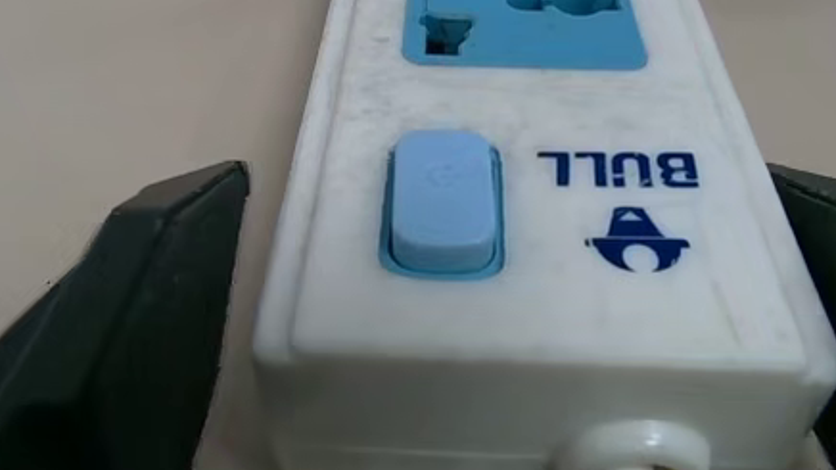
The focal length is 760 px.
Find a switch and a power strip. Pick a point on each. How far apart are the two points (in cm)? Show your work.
Switch: at (445, 187), depth ≈ 8.0 cm
Power strip: at (539, 298), depth ≈ 7.4 cm
Difference across the image ≈ 1.4 cm
Depth difference = 8.0 − 7.4 = 0.6 cm
Straight-line distance = √(difference across the image² + depth difference²) = √(1.4² + 0.6²) = 1.5 cm
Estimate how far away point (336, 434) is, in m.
0.078
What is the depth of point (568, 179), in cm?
8.5
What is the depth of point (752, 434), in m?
0.076
